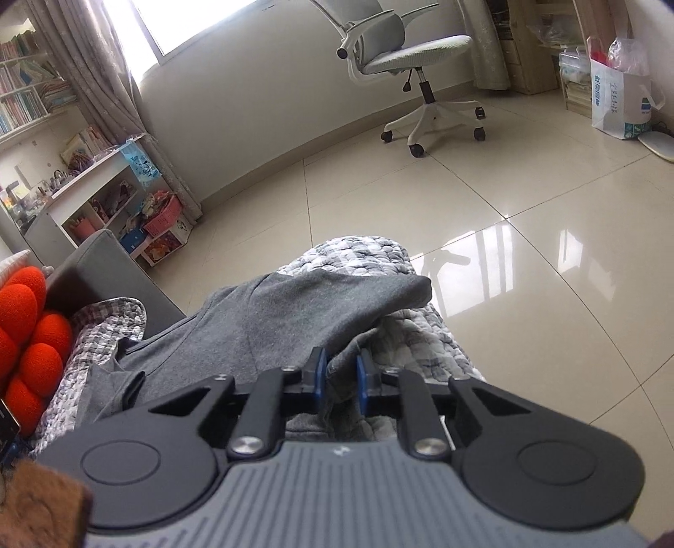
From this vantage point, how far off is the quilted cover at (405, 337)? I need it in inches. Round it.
About 9 in from the camera.
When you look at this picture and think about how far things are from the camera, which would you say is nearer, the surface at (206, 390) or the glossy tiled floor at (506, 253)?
It's the surface at (206, 390).
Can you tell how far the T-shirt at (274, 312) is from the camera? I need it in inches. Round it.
That's 10 in.
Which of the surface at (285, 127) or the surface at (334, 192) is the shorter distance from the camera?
The surface at (334, 192) is closer to the camera.
